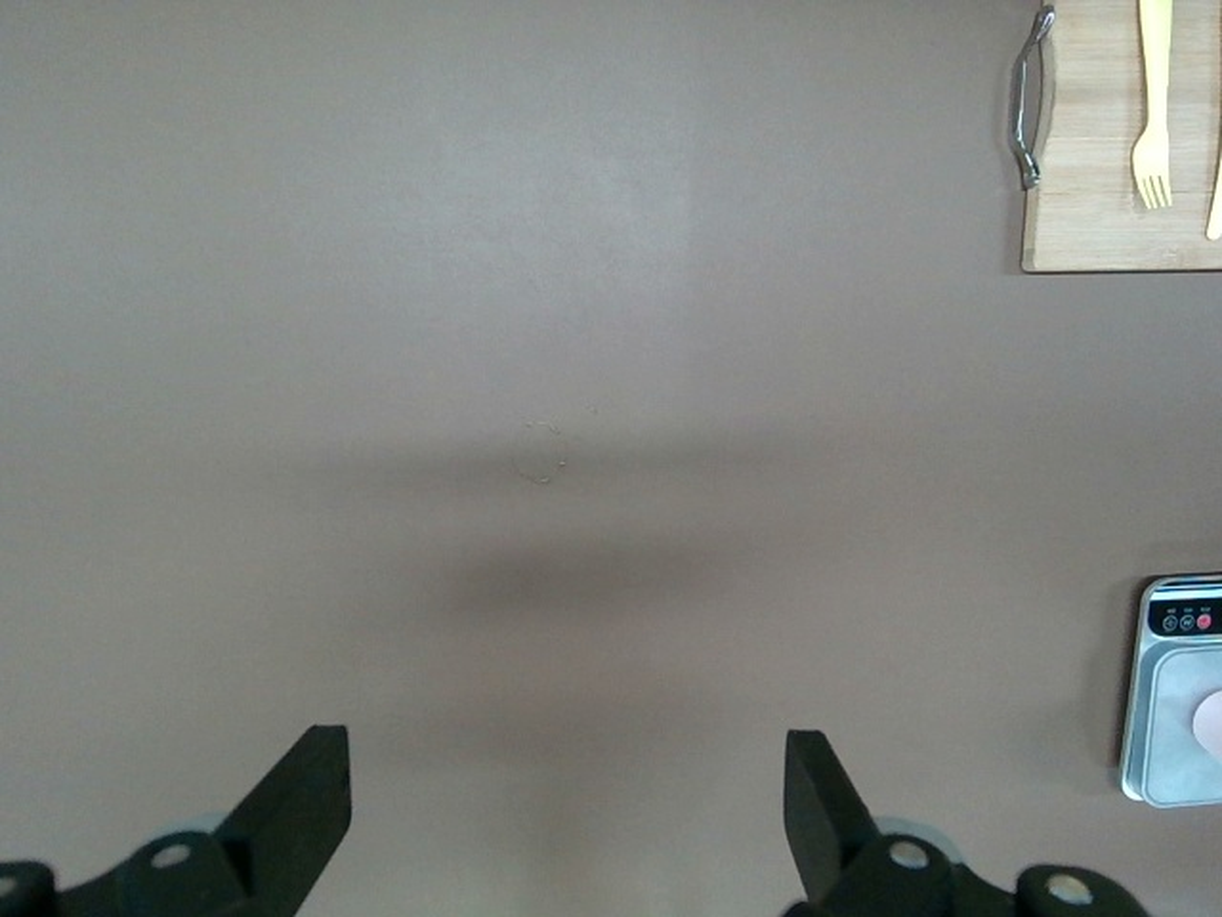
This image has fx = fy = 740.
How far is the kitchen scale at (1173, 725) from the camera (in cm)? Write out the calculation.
Real size ≈ 19.8 cm
Opposite edges: (1171, 577), (1171, 807)
Size in pixels = 807 - 577 = 230 px
Distance = focal length · real size / size in pixels = 740 · 19.8 / 230 = 63.7 cm
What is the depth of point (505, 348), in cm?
53.7
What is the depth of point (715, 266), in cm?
53.4
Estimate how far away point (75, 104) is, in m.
0.48
